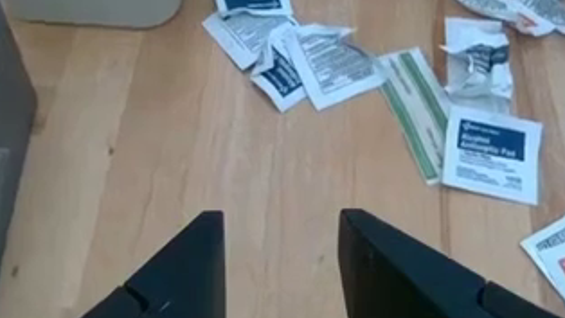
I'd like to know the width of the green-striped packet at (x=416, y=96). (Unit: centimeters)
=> 3.3 cm.
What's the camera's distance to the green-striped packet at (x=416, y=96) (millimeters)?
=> 347 mm.
